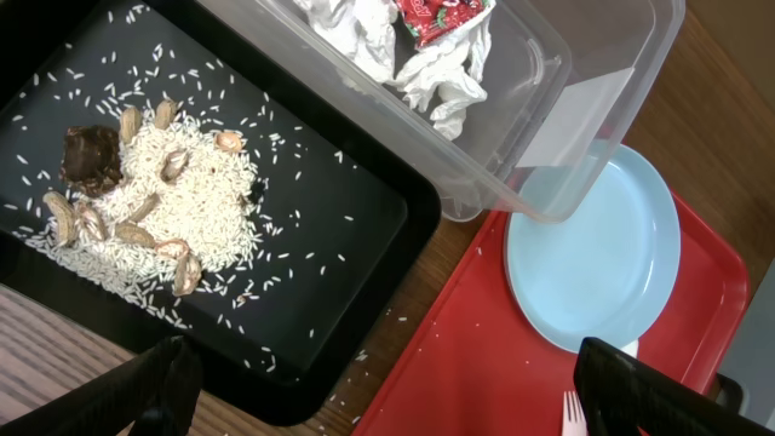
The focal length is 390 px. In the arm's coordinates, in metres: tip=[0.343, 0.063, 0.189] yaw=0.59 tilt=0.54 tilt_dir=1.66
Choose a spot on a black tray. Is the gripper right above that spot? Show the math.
Black tray: at (57, 34)
Spot straight below the gripper: (309, 268)
Gap right in the image: about -0.155 m
Gap up in the image: about 0.147 m
Image right, in the arm's axes = (cos(yaw), sin(yaw)) = (cos(0.59), sin(0.59)) = (0.831, 0.556)
Image up, in the arm's axes = (-sin(yaw), cos(yaw)) = (-0.556, 0.831)
Move = gap right * image right + gap up * image up = -0.155 * (0.831, 0.556) + 0.147 * (-0.556, 0.831) = (-0.211, 0.036) m
New position = tip + move = (0.343, 0.063) + (-0.211, 0.036) = (0.132, 0.099) m
Length of the move = sqrt((-0.211)^2 + 0.036^2) = 0.214 m
Lined up (within 0.02 m)? 0.214 >= 0.02, so no
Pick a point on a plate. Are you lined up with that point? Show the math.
Plate: at (590, 264)
Spot straight below the gripper: (309, 268)
Gap right in the image: about 0.249 m
Gap up in the image: about -0.002 m
Image right, in the arm's axes = (cos(yaw), sin(yaw)) = (cos(0.59), sin(0.59)) = (0.831, 0.556)
Image up, in the arm's axes = (-sin(yaw), cos(yaw)) = (-0.556, 0.831)
Move = gap right * image right + gap up * image up = 0.249 * (0.831, 0.556) + (-0.002) * (-0.556, 0.831) = (0.208, 0.137) m
New position = tip + move = (0.343, 0.063) + (0.208, 0.137) = (0.551, 0.200) m
Length of the move = sqrt(0.208^2 + 0.137^2) = 0.249 m
Lined up (within 0.02 m)? 0.249 >= 0.02, so no
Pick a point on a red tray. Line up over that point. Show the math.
Red tray: at (477, 382)
Spot straight below the gripper: (309, 268)
Gap right in the image: about 0.138 m
Gap up in the image: about -0.097 m
Image right, in the arm's axes = (cos(yaw), sin(yaw)) = (cos(0.59), sin(0.59)) = (0.831, 0.556)
Image up, in the arm's axes = (-sin(yaw), cos(yaw)) = (-0.556, 0.831)
Move = gap right * image right + gap up * image up = 0.138 * (0.831, 0.556) + (-0.097) * (-0.556, 0.831) = (0.169, -0.004) m
New position = tip + move = (0.343, 0.063) + (0.169, -0.004) = (0.512, 0.059) m
Length of the move = sqrt(0.169^2 + (-0.004)^2) = 0.169 m
Lined up to begin with (within 0.02 m)? 0.169 >= 0.02, so no
